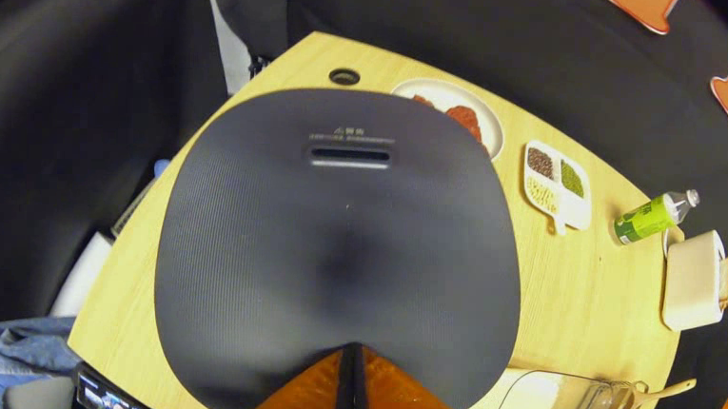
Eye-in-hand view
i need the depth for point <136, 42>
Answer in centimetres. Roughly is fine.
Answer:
~50 cm
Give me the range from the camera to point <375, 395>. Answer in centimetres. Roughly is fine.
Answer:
~9 cm
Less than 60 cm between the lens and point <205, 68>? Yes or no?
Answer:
No
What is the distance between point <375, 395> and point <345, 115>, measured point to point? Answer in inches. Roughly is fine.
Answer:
~7 in
